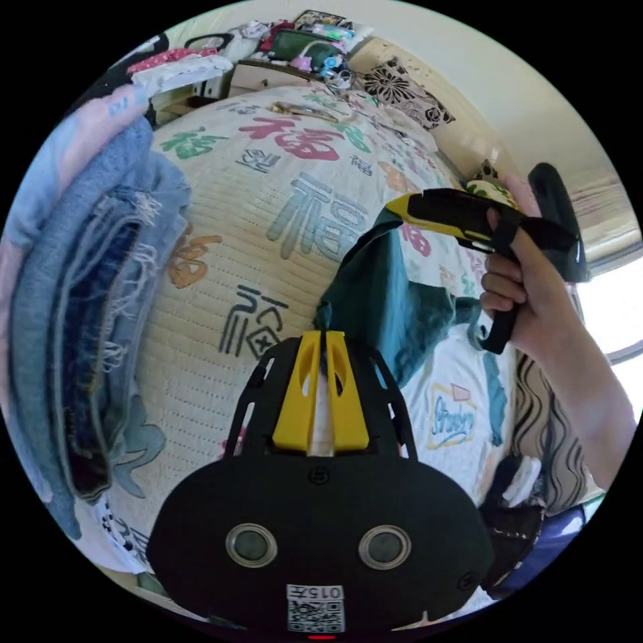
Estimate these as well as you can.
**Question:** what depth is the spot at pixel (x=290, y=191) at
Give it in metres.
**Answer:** 0.199 m

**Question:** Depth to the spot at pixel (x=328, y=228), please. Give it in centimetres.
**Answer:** 21.3 cm

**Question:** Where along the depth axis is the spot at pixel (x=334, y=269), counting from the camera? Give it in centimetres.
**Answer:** 20.3 cm

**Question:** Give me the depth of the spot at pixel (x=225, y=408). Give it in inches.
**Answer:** 5.1 in

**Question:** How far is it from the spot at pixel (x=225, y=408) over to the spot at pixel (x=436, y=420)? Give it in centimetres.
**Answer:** 27.7 cm

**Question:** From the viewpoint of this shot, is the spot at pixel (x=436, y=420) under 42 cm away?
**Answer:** yep

